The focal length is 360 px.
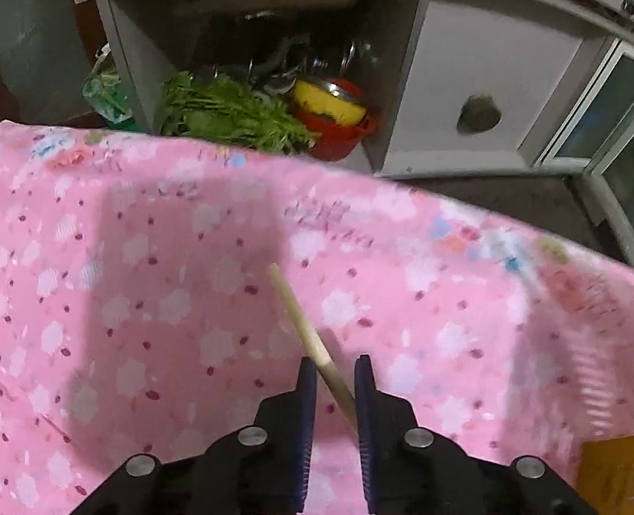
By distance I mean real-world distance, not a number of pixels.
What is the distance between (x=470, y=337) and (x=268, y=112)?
825 millimetres

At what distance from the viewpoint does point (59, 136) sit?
21.1cm

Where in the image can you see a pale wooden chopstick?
(302, 325)

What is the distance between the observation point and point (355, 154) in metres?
1.01

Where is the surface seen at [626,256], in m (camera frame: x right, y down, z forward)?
(1.116, -0.025, 0.964)

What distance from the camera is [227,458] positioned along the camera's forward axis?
0.07m

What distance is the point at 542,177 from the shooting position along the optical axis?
1.24 metres

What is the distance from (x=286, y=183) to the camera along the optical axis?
0.19 metres

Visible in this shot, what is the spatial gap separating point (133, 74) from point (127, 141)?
514 mm

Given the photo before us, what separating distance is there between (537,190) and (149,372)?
4.718ft

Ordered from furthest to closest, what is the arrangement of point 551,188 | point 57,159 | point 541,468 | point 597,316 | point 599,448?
point 551,188 > point 57,159 > point 597,316 > point 599,448 > point 541,468

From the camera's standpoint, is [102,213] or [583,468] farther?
[102,213]

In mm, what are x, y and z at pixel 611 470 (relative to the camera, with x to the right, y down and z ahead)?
(134, 95, 102)

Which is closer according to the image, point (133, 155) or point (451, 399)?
point (451, 399)

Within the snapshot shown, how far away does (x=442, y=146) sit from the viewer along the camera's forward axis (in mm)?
1052

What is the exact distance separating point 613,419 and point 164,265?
24.6 centimetres

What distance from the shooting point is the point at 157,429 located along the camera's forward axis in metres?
0.13

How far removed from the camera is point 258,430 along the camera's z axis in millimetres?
78

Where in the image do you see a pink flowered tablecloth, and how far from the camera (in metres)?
[40, 269], 0.156 metres
